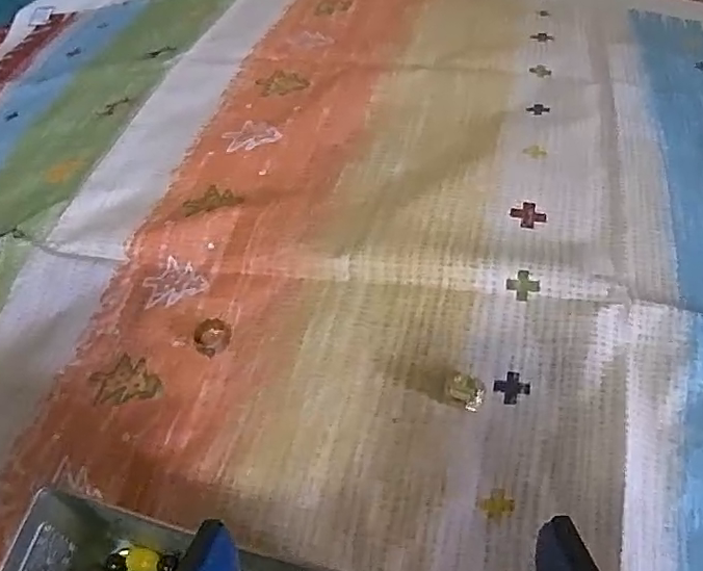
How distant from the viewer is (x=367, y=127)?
42.4cm

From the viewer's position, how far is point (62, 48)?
0.620 metres

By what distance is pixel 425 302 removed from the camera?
0.316 metres

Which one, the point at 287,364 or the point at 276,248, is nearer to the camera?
the point at 287,364

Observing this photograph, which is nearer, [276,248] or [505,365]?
[505,365]

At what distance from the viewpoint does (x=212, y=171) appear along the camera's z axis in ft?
1.364

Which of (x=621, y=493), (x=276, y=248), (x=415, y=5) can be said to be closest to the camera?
(x=621, y=493)

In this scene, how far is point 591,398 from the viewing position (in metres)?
0.267

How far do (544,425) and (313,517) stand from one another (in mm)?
107

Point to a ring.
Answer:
(212, 333)

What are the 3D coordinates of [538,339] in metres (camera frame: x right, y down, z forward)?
(0.087, 0.024, 0.291)

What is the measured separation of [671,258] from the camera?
31.6 centimetres

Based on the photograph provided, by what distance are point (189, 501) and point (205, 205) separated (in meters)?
0.197

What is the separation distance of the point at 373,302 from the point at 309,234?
0.063 metres

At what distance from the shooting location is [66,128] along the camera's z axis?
1.598 feet

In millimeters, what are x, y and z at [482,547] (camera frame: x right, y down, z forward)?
(51, 102, 232)

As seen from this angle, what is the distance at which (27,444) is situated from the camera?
0.934ft

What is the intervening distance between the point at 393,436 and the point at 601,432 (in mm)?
91
